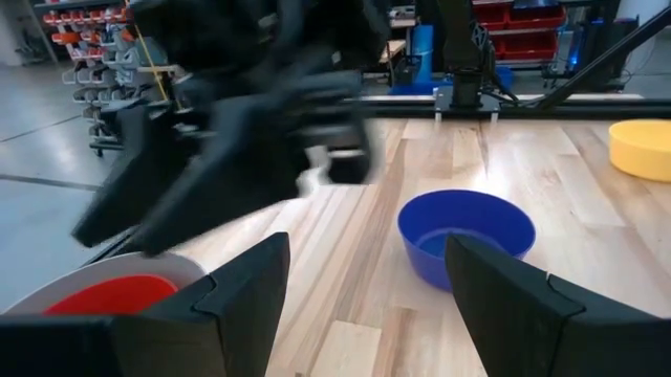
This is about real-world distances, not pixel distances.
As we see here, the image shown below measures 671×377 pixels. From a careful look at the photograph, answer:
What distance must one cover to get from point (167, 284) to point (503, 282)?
0.868ft

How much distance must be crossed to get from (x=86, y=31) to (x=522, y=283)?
11.229 feet

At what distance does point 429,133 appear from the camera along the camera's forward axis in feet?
2.101

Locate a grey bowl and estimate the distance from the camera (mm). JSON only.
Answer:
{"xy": [179, 269], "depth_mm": 274}

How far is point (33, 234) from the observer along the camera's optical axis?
200.6 cm

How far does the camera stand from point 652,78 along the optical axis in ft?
10.419

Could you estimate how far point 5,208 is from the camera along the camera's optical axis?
2320 mm

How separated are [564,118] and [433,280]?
0.534 meters

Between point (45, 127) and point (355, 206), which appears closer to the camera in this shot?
point (355, 206)

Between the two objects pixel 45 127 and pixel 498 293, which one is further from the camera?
pixel 45 127

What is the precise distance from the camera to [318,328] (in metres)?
0.278

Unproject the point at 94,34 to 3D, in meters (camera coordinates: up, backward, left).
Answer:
(1.193, -2.539, 1.841)

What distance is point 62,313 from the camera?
25.6 centimetres

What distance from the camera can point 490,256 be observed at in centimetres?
8.5

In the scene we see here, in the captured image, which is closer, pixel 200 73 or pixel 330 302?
pixel 200 73

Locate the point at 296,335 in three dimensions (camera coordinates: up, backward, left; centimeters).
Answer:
(-11.7, -27.4, 3.4)

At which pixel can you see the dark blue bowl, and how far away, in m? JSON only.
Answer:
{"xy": [461, 209], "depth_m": 0.360}

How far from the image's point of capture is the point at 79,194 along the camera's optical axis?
2.426 metres

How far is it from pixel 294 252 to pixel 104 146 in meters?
3.339
